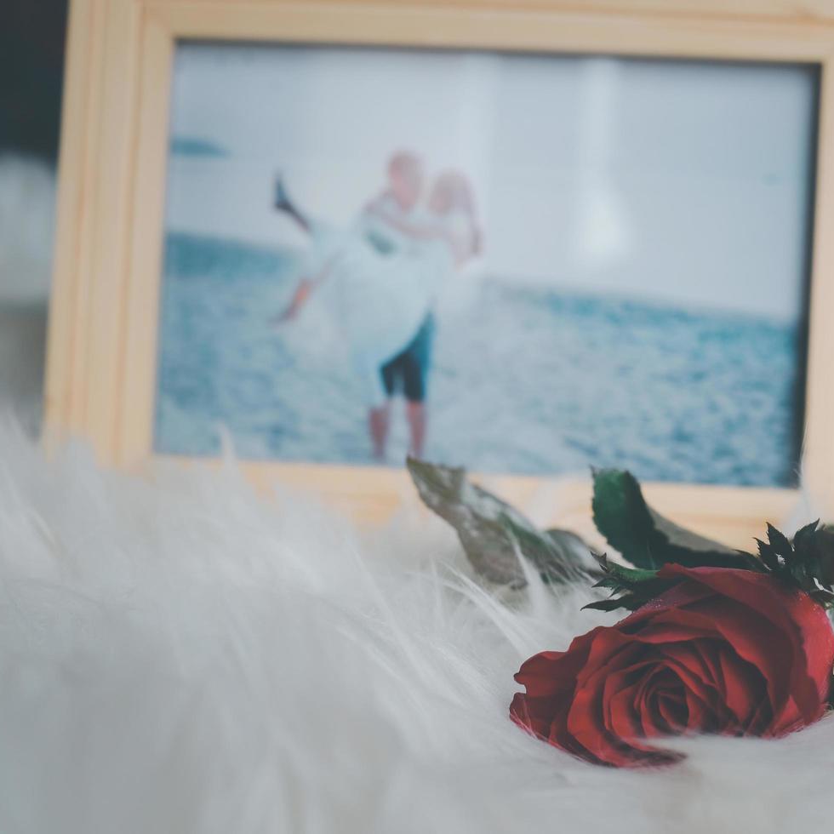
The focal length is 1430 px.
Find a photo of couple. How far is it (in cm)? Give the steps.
Position in the image: (484, 261)
Endpoints: (163, 247), (804, 277)
Apparent span = √((804 - 163)² + (277 - 247)²) = 642 px
Physical span ≈ 15.5 cm
Distance = focal length · physical span / apparent span = 1430 · 15.5 / 642 = 34.5 cm
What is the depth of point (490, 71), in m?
0.345
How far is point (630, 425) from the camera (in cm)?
34.5
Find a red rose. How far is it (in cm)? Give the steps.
Position in the image: (684, 669)
Endpoints: (509, 714), (831, 631)
Apparent span = √((831 - 509)² + (714 - 631)²) = 333 px
Physical span ≈ 5.3 cm
Distance = focal length · physical span / apparent span = 1430 · 5.3 / 333 = 22.8 cm
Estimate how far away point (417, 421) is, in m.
0.346
